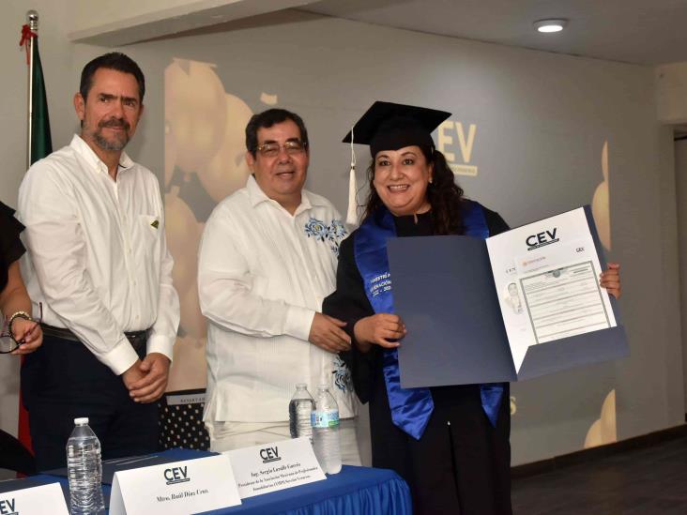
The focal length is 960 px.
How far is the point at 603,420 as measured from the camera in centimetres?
729

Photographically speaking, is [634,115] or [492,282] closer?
[492,282]

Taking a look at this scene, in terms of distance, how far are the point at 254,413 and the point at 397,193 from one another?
0.87 meters

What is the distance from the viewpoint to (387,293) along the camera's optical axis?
2922mm

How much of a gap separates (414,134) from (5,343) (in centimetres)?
138

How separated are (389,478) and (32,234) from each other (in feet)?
4.22

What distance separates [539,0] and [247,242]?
2998 millimetres

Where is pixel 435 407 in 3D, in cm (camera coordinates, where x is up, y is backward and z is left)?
(-44, -284, -27)

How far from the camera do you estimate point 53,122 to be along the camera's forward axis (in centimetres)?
431

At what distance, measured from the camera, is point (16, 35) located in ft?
13.7

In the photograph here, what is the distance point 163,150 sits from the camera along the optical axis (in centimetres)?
477

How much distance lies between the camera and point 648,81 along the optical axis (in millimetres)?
7766

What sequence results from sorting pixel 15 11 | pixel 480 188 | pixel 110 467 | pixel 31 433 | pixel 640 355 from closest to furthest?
pixel 110 467 → pixel 31 433 → pixel 15 11 → pixel 480 188 → pixel 640 355

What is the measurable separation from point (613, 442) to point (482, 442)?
490cm

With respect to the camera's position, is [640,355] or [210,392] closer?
[210,392]

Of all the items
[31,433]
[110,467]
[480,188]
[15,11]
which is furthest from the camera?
[480,188]

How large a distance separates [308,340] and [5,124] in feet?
6.16

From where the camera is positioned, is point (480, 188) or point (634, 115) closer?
point (480, 188)

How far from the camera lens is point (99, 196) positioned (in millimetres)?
3014

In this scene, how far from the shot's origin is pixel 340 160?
5574 mm

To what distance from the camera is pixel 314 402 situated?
2949 mm

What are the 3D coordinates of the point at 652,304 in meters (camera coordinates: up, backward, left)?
(-0.37, -7.70, -2.47)

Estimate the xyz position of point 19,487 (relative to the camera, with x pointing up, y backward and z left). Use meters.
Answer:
(-0.50, -2.08, 0.70)
